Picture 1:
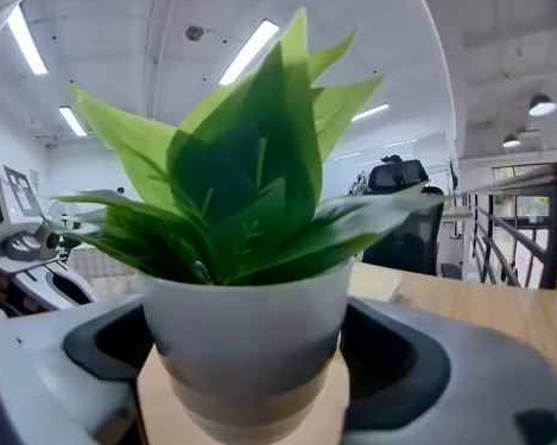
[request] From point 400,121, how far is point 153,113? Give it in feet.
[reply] 20.1
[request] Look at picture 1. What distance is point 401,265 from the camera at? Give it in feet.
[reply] 3.2
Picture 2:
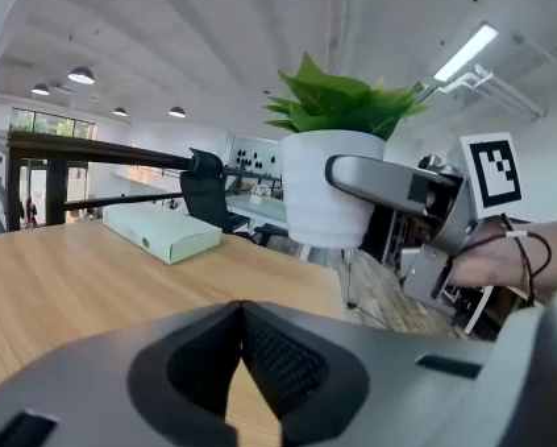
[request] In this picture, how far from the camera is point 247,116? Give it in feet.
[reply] 17.2
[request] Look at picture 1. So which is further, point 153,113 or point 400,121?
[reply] point 400,121
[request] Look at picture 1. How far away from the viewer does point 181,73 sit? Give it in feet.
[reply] 7.8
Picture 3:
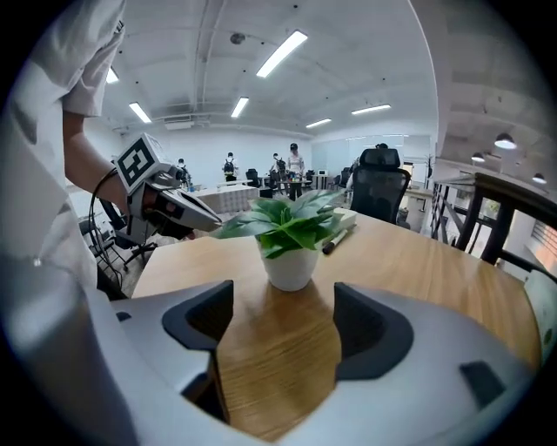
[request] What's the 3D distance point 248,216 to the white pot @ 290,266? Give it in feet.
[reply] 0.3
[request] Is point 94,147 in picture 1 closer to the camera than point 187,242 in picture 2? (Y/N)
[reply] N
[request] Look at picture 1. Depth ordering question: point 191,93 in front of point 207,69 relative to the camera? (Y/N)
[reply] N
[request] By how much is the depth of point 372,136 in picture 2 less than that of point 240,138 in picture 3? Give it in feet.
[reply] 14.6
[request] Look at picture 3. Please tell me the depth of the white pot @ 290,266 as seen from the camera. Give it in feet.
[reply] 0.6
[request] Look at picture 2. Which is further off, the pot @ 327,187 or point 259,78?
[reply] point 259,78
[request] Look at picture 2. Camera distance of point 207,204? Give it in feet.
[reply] 3.6
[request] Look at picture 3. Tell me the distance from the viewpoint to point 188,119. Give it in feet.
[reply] 10.1
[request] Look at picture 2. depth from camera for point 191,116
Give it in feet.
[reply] 17.2
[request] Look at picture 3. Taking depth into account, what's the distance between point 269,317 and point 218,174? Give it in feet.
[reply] 17.9
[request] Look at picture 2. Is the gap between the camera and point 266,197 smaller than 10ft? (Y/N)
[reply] Y
